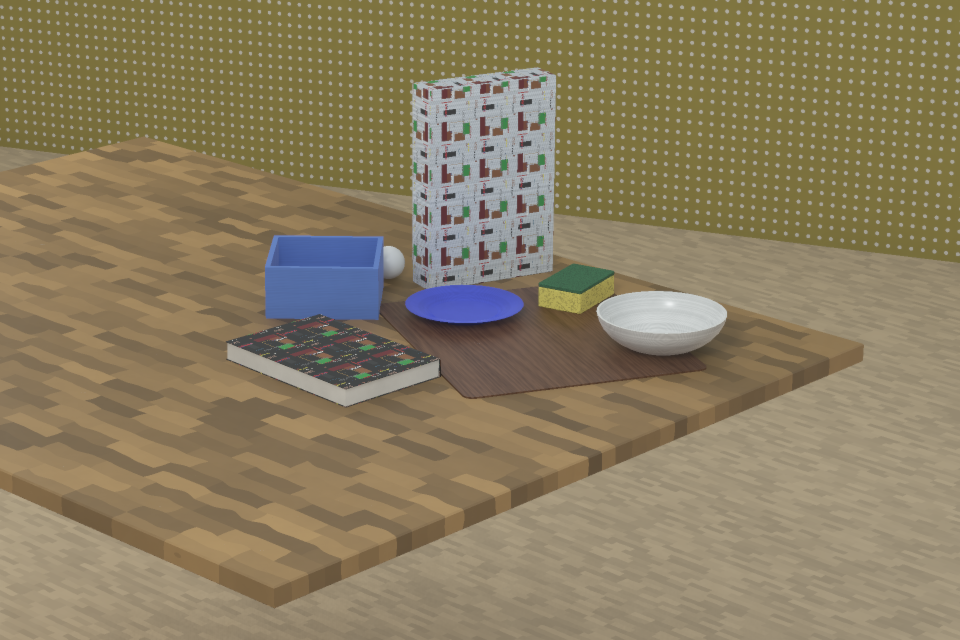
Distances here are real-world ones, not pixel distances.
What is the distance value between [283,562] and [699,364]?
2.763ft

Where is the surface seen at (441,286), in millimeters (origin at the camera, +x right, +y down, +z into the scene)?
(-56, -49, 3990)

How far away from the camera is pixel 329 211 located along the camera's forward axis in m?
4.402

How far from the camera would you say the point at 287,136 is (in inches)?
292.57

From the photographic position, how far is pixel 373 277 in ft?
12.737

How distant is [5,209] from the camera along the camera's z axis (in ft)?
14.429

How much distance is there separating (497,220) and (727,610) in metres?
1.175

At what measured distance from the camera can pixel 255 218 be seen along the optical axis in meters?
4.362

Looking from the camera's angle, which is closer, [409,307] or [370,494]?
[370,494]

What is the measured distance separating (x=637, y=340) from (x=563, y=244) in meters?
3.245

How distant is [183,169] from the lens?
15.173 ft

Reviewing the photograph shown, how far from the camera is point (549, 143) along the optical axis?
404.7 centimetres

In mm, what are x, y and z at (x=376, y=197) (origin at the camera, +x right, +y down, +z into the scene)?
(-279, -330, 7335)

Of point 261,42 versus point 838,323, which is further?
point 261,42

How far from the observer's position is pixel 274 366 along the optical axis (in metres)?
3.668

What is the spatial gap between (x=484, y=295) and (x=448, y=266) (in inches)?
3.47

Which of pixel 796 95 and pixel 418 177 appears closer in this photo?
pixel 418 177
